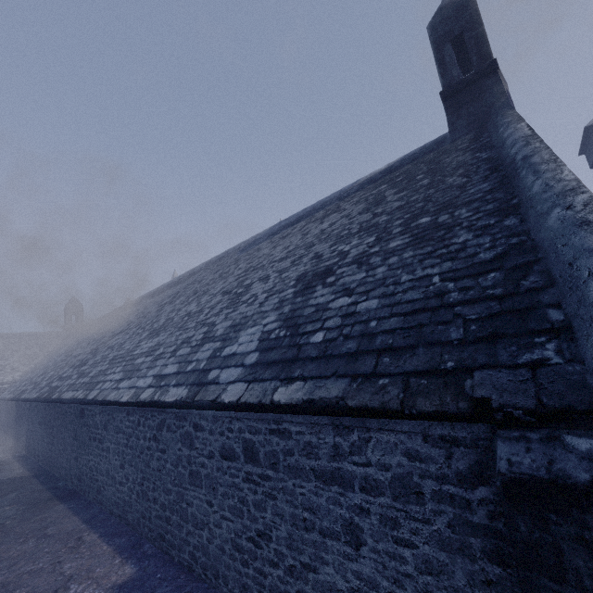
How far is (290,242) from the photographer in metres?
9.25

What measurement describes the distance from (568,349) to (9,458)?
22851 millimetres

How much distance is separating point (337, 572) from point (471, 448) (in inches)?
84.5

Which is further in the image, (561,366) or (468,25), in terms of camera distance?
(468,25)

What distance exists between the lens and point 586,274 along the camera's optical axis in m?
2.39

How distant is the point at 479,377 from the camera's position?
2.45 m

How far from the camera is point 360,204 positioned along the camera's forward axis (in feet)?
26.5

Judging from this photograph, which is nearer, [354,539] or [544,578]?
[544,578]

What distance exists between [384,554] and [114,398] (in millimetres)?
6905

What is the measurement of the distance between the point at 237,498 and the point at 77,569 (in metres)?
4.10

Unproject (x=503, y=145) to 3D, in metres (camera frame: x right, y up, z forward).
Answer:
(3.82, 2.78, 5.47)

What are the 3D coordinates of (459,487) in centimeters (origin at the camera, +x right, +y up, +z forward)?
(138, -162, 251)

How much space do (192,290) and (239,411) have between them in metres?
9.36

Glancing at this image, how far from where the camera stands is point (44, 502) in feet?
29.4

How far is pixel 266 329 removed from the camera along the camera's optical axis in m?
5.49

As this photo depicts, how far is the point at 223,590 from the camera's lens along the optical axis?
14.7 feet

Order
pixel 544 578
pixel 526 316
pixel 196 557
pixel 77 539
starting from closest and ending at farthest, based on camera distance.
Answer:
1. pixel 544 578
2. pixel 526 316
3. pixel 196 557
4. pixel 77 539

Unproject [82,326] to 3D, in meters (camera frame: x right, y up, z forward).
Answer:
(-23.00, -3.24, 31.94)

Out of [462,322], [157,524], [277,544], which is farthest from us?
[157,524]

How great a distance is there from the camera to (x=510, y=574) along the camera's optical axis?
7.41ft

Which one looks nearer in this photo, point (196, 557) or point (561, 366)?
point (561, 366)

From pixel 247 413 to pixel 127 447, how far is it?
468 cm

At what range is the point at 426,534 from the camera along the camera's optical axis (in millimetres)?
2658
